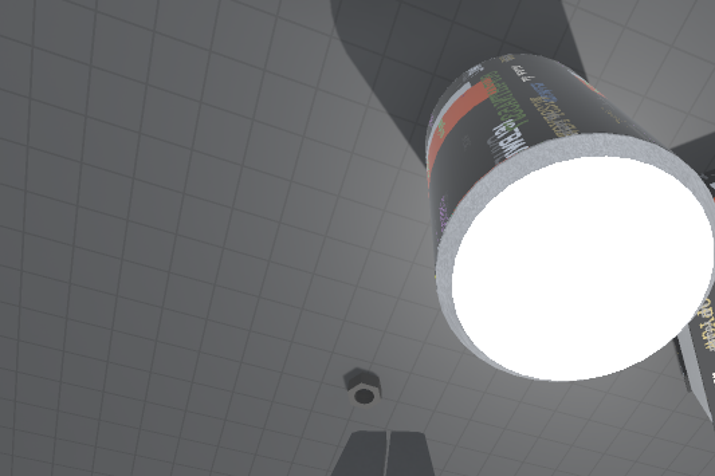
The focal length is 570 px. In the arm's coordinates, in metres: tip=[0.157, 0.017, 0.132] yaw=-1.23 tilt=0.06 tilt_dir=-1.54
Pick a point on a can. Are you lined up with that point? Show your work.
Can: at (561, 224)
Going straight down, the gripper lands at: (399, 166)
Error right in the picture ~ 0.041 m
Error up in the picture ~ 0.026 m (measured in the arm's xy plane; from this camera angle, the point appears below the landing spot)
Picture right, in the arm's axes = (cos(yaw), sin(yaw)) = (cos(-1.23), sin(-1.23)) = (0.334, -0.942)
Picture up, in the arm's axes = (-sin(yaw), cos(yaw)) = (0.942, 0.334)
Move = error right * picture right + error up * picture up = 0.041 * (0.334, -0.942) + 0.026 * (0.942, 0.334) = (0.038, -0.030) m
Target = tip + move = (0.157, 0.017) + (0.038, -0.030) = (0.195, -0.013) m
Length of the move = sqrt(0.038**2 + (-0.030)**2) = 0.048 m
Lined up (within 0.02 m)? 0.048 >= 0.02, so no
